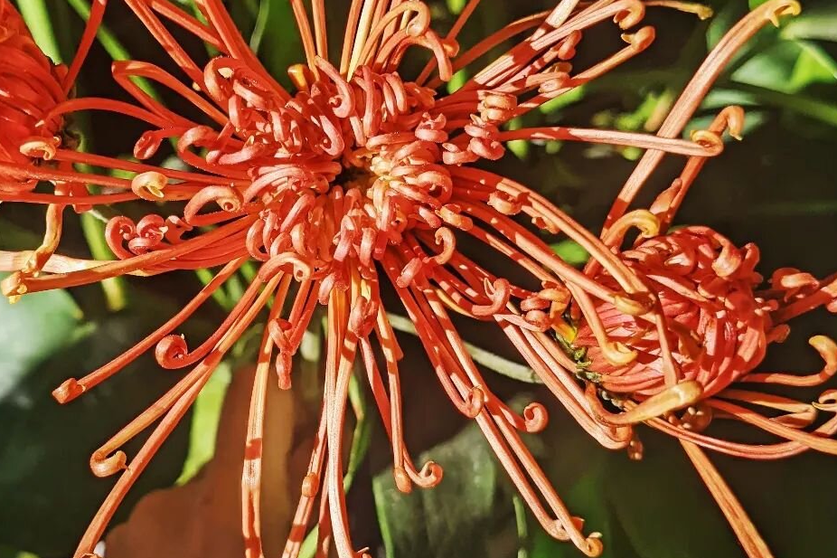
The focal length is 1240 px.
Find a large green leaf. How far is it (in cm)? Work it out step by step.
Position in the image: (19, 412)
Endpoints: (3, 543), (51, 292)
Span in the image = √((51 - 3)² + (543 - 292)²) = 256 px
Actual span ≈ 9.3 cm
Depth = focal length · actual span / span in the image = 1240 · 9.3 / 256 = 45.0 cm
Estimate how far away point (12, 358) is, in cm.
44.8
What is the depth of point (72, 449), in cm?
45.3
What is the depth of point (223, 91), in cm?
34.5
